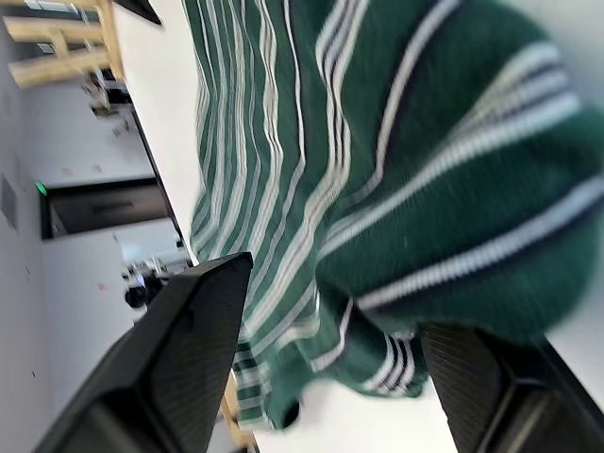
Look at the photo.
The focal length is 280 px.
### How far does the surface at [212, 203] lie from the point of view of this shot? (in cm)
about 30.2 cm

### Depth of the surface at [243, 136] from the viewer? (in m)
about 0.205 m

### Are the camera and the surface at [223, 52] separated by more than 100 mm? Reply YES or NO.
YES

